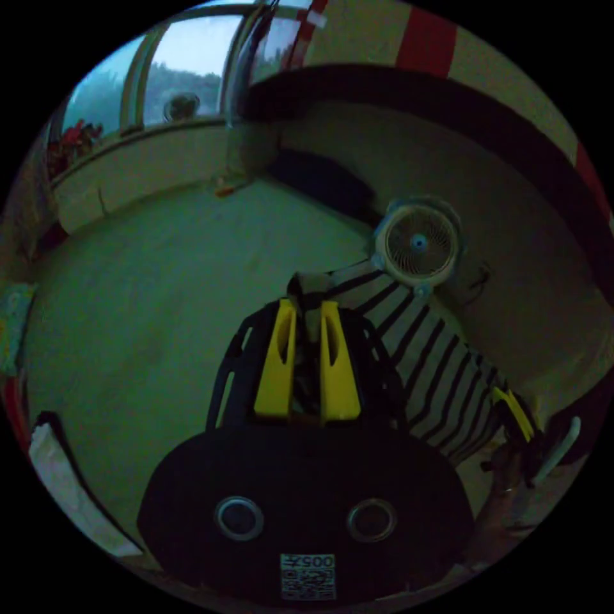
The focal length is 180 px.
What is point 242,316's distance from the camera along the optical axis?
49.2 cm
